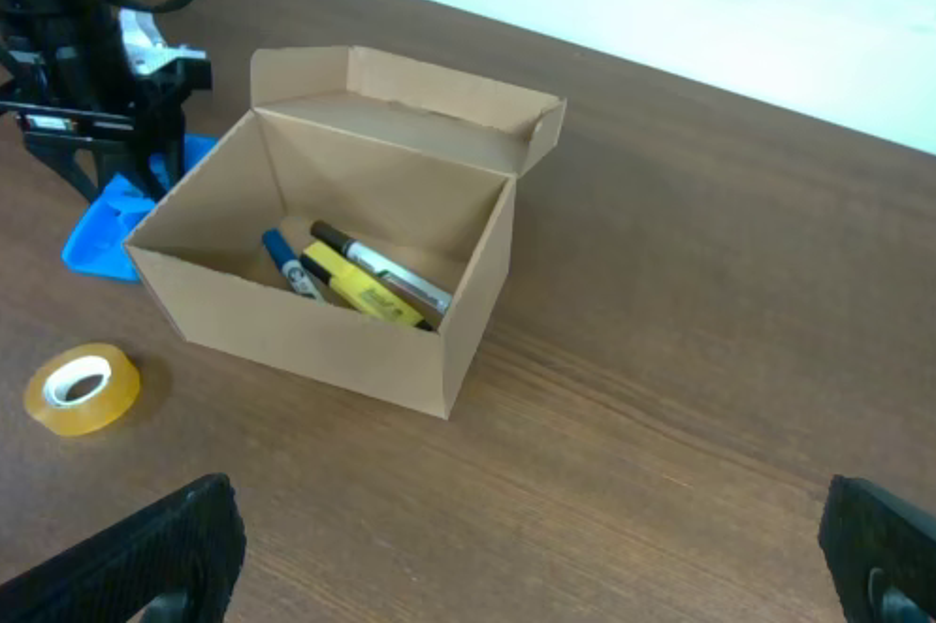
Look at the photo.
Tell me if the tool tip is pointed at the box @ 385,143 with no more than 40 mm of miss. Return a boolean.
false
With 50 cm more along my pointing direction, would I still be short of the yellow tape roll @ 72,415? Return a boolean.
false
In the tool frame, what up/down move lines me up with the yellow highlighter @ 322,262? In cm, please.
down by 10.3 cm
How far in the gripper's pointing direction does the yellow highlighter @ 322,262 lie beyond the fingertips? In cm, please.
34.3 cm
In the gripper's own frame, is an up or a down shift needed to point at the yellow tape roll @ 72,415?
down
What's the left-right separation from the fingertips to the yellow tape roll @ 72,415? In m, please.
left by 0.280 m
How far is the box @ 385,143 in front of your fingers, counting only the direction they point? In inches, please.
13.3 in
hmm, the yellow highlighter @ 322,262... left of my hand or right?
left
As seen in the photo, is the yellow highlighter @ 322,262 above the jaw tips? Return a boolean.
true
